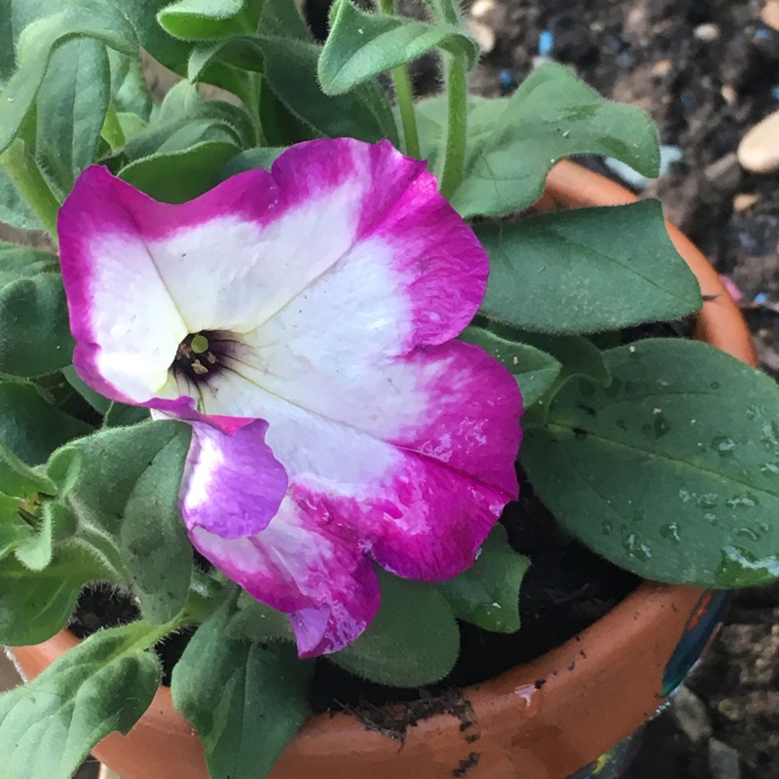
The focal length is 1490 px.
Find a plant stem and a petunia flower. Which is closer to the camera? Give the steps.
Plant stem: at (455, 125), depth ≈ 24.4 cm
Petunia flower: at (304, 372), depth ≈ 21.2 cm
Comparison: 21.2 < 24.4
Closer to the camera: petunia flower
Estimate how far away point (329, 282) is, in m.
0.21
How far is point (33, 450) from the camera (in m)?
0.24
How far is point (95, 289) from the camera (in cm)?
19.6
